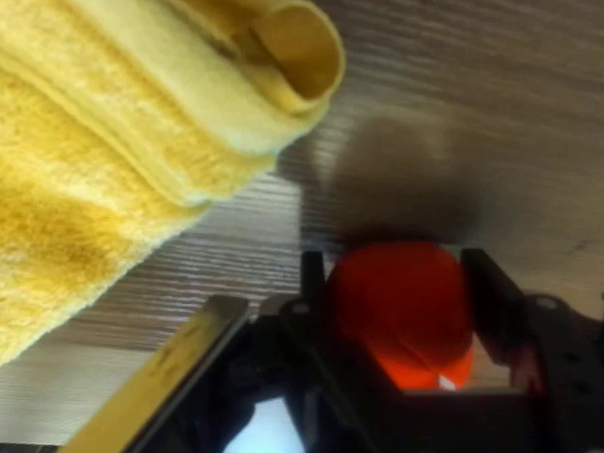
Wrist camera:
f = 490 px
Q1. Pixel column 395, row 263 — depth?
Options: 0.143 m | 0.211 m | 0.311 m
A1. 0.143 m

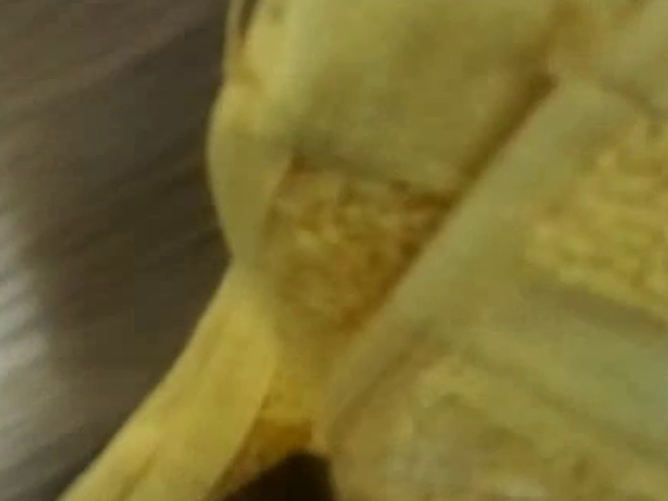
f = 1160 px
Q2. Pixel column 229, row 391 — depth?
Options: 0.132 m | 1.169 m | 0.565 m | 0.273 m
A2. 0.132 m

